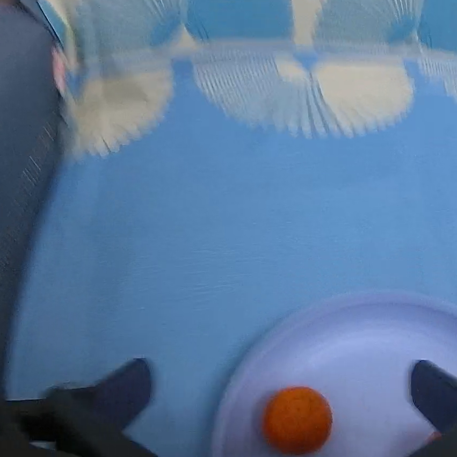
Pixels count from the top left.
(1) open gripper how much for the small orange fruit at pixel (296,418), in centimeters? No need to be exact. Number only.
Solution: 4
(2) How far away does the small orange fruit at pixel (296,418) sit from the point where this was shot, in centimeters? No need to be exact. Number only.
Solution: 20
